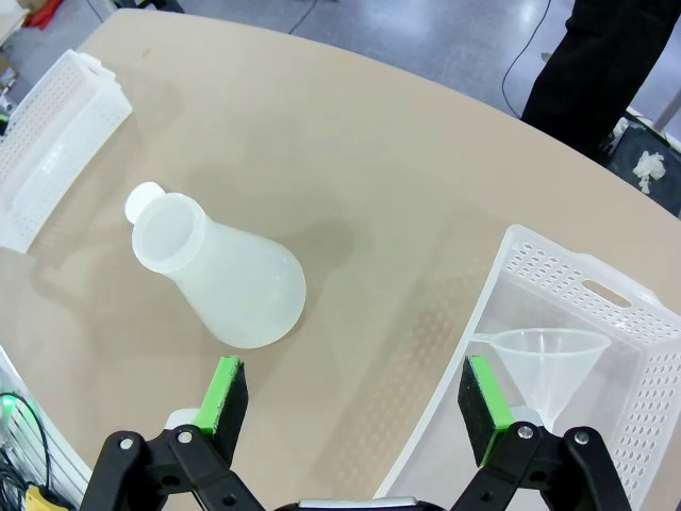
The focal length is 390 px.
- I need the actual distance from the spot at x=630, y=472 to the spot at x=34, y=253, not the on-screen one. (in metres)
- 0.740 metres
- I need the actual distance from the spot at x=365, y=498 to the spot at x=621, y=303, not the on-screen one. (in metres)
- 0.310 metres
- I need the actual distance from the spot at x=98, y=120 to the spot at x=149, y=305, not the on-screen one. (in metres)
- 0.272 metres
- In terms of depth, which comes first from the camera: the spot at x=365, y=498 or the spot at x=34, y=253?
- The spot at x=365, y=498
